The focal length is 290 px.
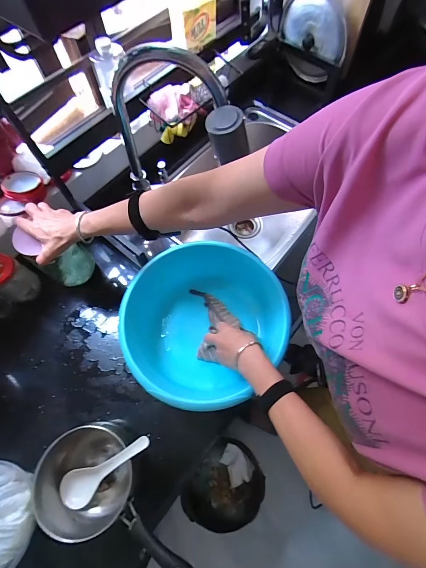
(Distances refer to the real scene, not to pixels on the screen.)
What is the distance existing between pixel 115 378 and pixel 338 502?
0.46m

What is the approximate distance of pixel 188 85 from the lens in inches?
27.52

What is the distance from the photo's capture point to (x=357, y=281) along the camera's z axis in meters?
0.29

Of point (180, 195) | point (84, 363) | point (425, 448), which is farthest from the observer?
point (84, 363)

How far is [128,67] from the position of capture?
1.483 ft

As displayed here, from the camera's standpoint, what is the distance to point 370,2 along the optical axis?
0.69m

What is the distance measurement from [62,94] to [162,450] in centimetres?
83.8

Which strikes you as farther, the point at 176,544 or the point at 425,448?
the point at 176,544

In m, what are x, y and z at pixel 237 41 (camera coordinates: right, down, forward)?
(0.063, -0.631, 0.741)

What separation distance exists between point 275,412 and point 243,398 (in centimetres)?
8.2

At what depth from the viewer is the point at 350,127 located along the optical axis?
0.24 meters

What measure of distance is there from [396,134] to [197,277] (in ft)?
1.61

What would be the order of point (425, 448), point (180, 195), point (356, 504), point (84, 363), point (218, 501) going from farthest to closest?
1. point (218, 501)
2. point (84, 363)
3. point (180, 195)
4. point (356, 504)
5. point (425, 448)

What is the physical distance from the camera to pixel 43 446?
1.834 feet

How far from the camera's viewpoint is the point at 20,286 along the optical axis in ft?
2.03

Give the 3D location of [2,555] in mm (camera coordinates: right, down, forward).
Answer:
(-305, 393, 431)

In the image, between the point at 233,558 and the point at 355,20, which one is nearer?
the point at 355,20

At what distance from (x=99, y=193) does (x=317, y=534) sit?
135.3 cm

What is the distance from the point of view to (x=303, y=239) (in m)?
0.73

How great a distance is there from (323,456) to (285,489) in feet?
3.12

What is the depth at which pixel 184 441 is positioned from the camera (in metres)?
0.57

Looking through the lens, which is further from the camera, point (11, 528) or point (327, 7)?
point (327, 7)

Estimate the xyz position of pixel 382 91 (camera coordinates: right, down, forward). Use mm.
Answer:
(135, -154, 225)
